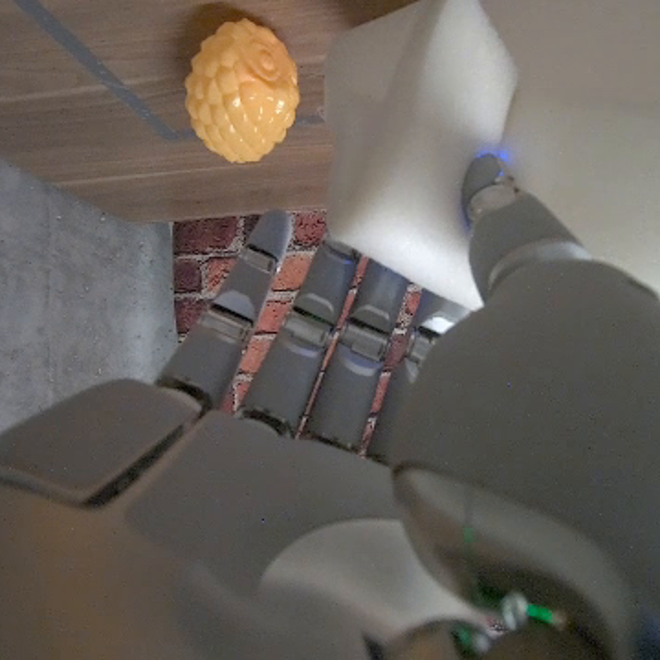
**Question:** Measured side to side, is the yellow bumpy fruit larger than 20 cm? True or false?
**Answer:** false

